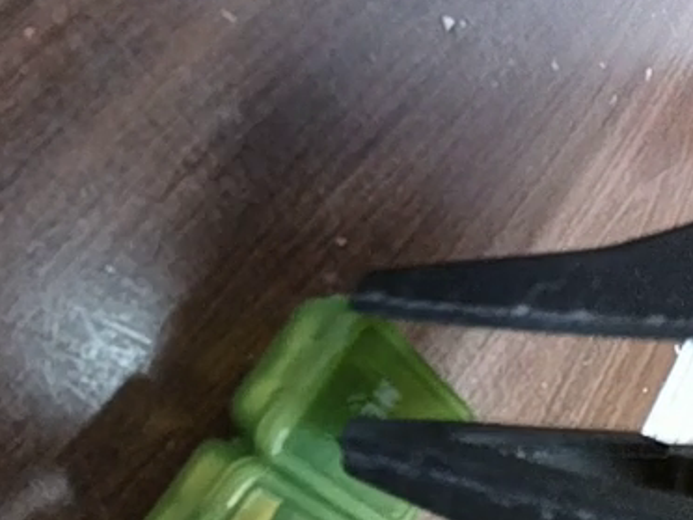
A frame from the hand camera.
Which object has the greater depth, the spot at (535, 293) or the spot at (133, 306)? Use a full sentence. Answer: Ranking the spot at (535, 293) and the spot at (133, 306) by depth, the farther comes out as the spot at (133, 306).
the depth at the spot at (0, 81) (cm)? Use a full sentence. Answer: The depth of the spot at (0, 81) is 7.8 cm.
how far between the spot at (62, 32) and the spot at (53, 200)
In cm, please. Use a full sentence. Answer: The distance of the spot at (62, 32) from the spot at (53, 200) is about 2.5 cm.
i need the depth for the spot at (62, 32)
In cm, please. Use a full sentence. Answer: Measured from the camera, the spot at (62, 32) is 8.2 cm away.
How far are the spot at (107, 97) and the spot at (107, 192) from each other (cm)? Use a full sentence. Answer: The segment joining the spot at (107, 97) and the spot at (107, 192) has a length of 1.5 cm.
